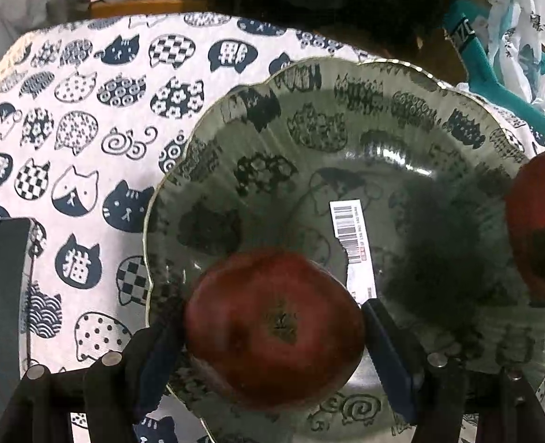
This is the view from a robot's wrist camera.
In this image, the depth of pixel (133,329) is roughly 15 centimeters.
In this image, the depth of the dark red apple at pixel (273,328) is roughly 8 centimeters.
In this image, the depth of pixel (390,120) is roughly 19 centimeters.
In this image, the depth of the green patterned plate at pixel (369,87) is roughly 19 centimeters.
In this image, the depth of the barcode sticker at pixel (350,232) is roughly 17 centimeters.
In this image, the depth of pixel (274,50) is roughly 19 centimeters.
